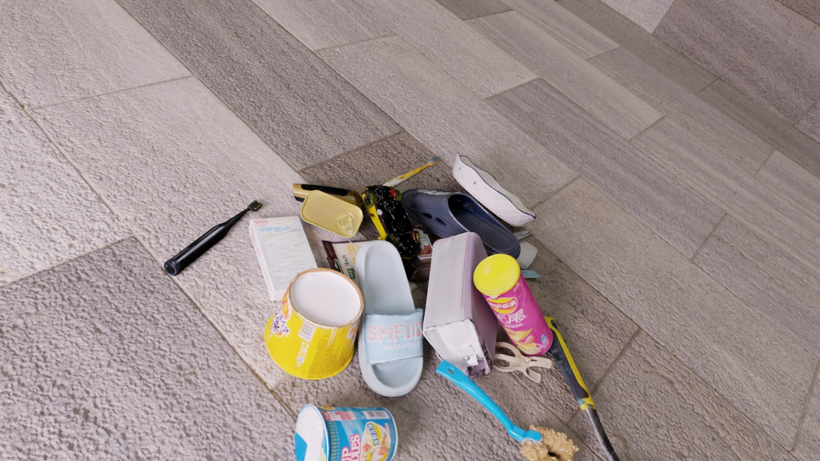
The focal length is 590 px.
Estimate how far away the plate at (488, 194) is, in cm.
120.5
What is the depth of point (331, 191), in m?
1.055
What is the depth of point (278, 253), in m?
0.953
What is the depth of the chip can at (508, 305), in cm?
94.1
